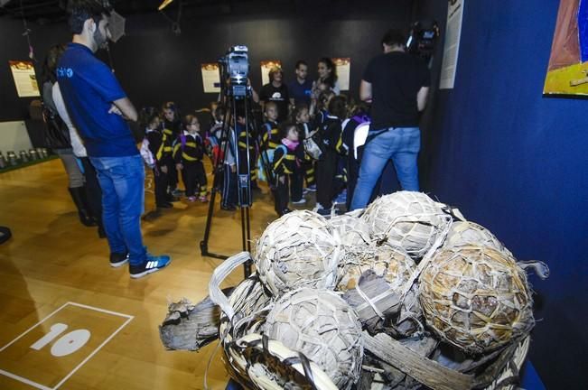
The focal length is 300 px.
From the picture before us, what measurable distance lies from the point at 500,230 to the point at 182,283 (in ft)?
6.04

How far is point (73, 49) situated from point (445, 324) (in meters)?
2.06

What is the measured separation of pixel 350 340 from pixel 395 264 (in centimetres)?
24

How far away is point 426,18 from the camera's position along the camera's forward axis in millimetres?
3162

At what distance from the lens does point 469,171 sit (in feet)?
5.45

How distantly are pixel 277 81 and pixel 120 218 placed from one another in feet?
9.26

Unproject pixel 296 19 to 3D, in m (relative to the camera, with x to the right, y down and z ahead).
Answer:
(0.05, -2.99, 5.11)

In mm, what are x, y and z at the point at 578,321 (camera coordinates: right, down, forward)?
(792, 353, 834)

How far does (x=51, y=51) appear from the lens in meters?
2.07

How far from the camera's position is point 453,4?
204 centimetres

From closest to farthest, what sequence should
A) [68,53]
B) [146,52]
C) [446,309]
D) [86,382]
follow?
[446,309] → [86,382] → [68,53] → [146,52]

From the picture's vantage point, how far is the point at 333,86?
403cm

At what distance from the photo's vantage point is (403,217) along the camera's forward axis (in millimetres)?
821

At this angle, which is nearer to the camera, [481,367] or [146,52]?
[481,367]

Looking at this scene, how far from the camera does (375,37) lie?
4.87m

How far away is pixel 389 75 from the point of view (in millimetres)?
1957

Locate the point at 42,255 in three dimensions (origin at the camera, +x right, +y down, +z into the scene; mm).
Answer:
(-2052, 489, 2439)

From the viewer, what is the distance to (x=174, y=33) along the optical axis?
5.89 meters

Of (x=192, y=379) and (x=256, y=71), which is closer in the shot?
(x=192, y=379)

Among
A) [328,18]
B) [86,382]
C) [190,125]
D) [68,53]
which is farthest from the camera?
[328,18]

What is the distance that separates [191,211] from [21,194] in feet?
8.40

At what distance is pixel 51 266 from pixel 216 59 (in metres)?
4.78

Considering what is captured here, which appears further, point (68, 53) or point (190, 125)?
point (190, 125)
